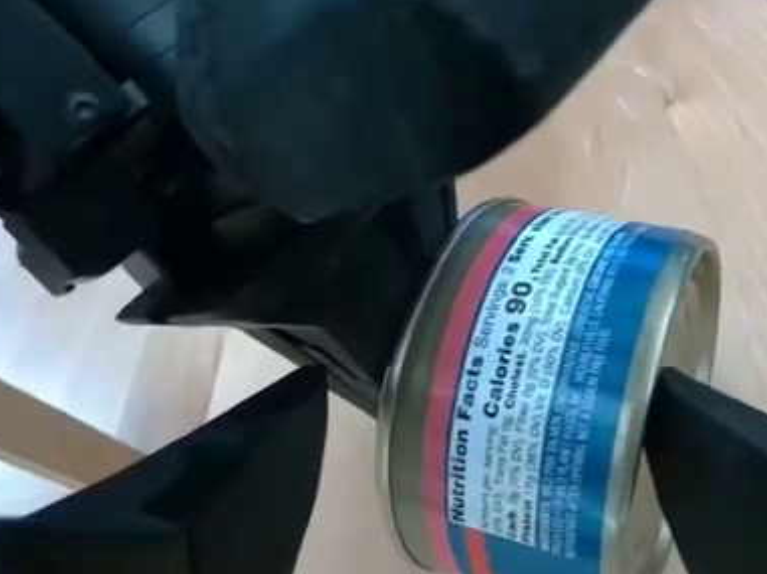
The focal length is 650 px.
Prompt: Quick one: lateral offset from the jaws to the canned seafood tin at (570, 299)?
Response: 1.2 centimeters to the right

